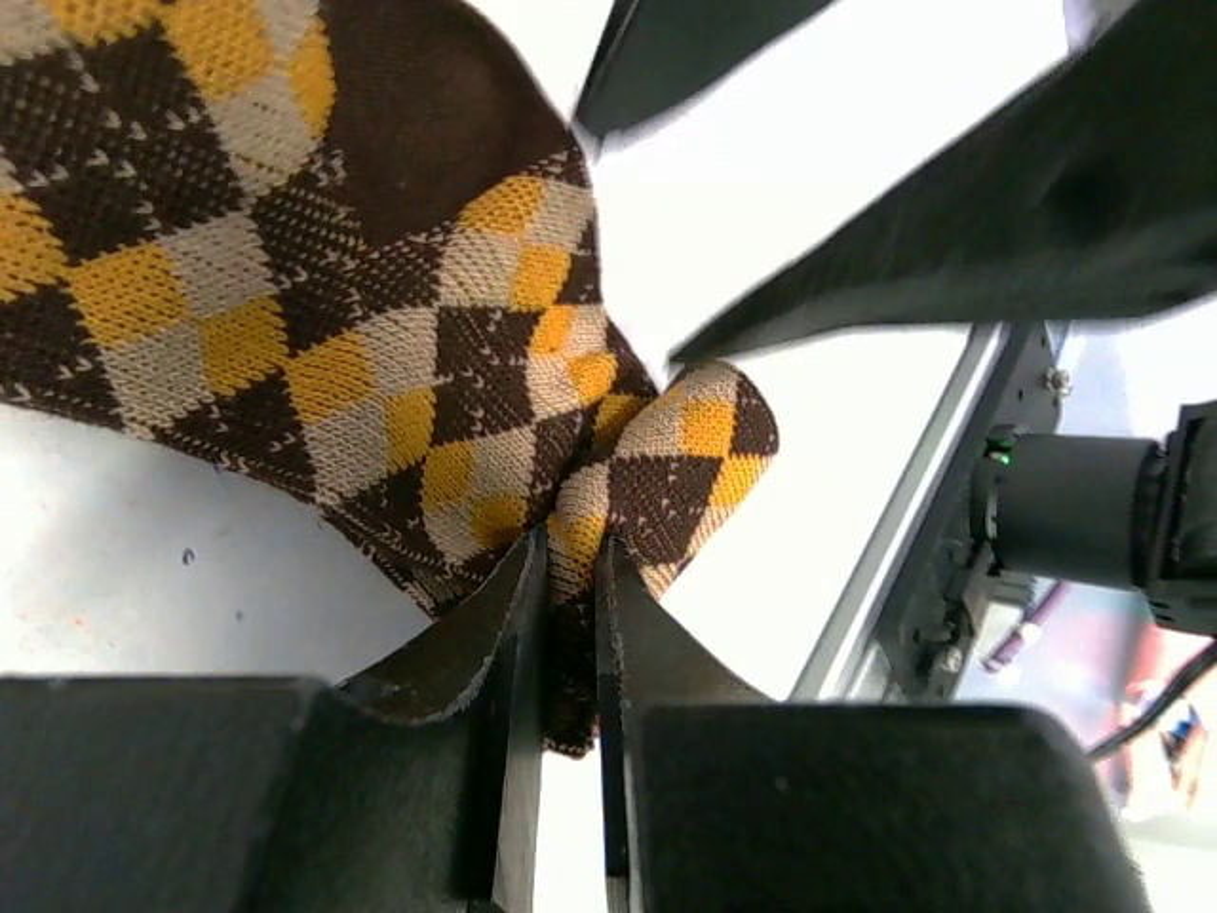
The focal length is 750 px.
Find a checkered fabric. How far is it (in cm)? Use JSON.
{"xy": [297, 223], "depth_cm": 10.8}
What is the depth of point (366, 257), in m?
0.11
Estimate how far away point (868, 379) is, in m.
0.27
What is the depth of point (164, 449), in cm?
11.3
